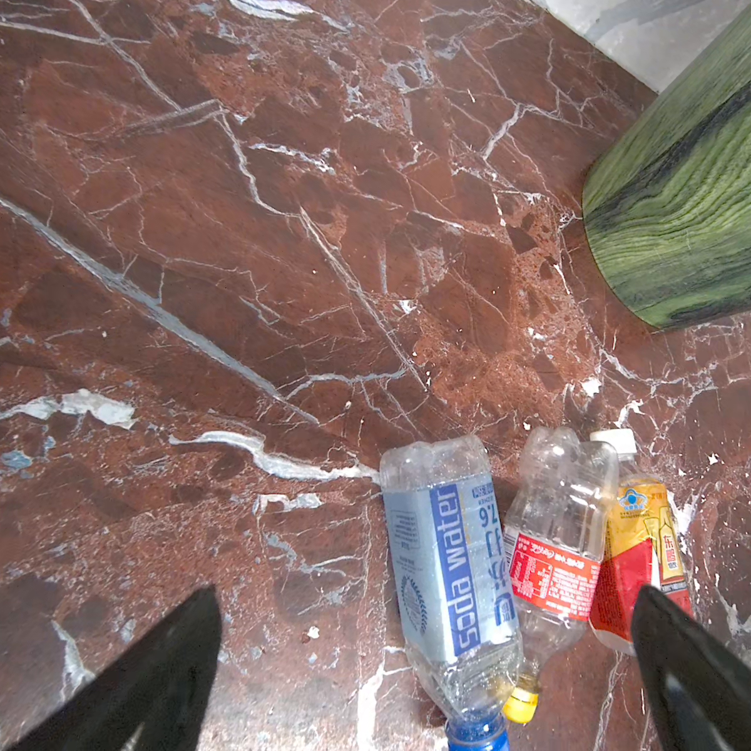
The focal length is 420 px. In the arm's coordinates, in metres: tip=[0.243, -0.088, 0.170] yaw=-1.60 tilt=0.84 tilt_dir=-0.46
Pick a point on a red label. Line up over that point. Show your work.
Red label: pixel (554, 577)
Where the gripper would land: (295, 549)
Gap right in the picture: about 0.134 m
Gap up in the picture: about -0.014 m
Picture right, in the arm's axes = (cos(yaw), sin(yaw)) = (cos(-1.60), sin(-1.60)) = (-0.029, -1.000)
Picture up, in the arm's axes = (-sin(yaw), cos(yaw)) = (1.000, -0.029)
Move = gap right * picture right + gap up * picture up = 0.134 * (-0.029, -1.000) + (-0.014) * (1.000, -0.029) = (-0.018, -0.134) m
Target = tip + move = (0.243, -0.088) + (-0.018, -0.134) = (0.225, -0.222) m
Distance to move = sqrt((-0.018)^2 + (-0.134)^2) = 0.135 m
Already lined up (within 0.02 m)? 0.135 >= 0.02, so no
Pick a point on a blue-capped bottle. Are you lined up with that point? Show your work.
Blue-capped bottle: pixel (437, 483)
Where the gripper would land: (295, 549)
Gap right in the picture: about 0.059 m
Gap up in the picture: about 0.033 m
Picture right, in the arm's axes = (cos(yaw), sin(yaw)) = (cos(-1.60), sin(-1.60)) = (-0.029, -1.000)
Picture up, in the arm's axes = (-sin(yaw), cos(yaw)) = (1.000, -0.029)
Move = gap right * picture right + gap up * picture up = 0.059 * (-0.029, -1.000) + 0.033 * (1.000, -0.029) = (0.031, -0.060) m
Target = tip + move = (0.243, -0.088) + (0.031, -0.060) = (0.274, -0.148) m
Distance to move = sqrt(0.031^2 + (-0.060)^2) = 0.068 m
Lined up (within 0.02 m)? 0.068 >= 0.02, so no
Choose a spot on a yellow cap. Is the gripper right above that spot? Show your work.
Yellow cap: pixel (521, 705)
Where the gripper would land: (295, 549)
Gap right in the picture: about 0.127 m
Gap up in the picture: about -0.081 m
Picture right, in the arm's axes = (cos(yaw), sin(yaw)) = (cos(-1.60), sin(-1.60)) = (-0.029, -1.000)
Picture up, in the arm's axes = (-sin(yaw), cos(yaw)) = (1.000, -0.029)
Move = gap right * picture right + gap up * picture up = 0.127 * (-0.029, -1.000) + (-0.081) * (1.000, -0.029) = (-0.085, -0.125) m
Target = tip + move = (0.243, -0.088) + (-0.085, -0.125) = (0.158, -0.213) m
Distance to move = sqrt((-0.085)^2 + (-0.125)^2) = 0.151 m
Lined up (within 0.02 m)? 0.151 >= 0.02, so no
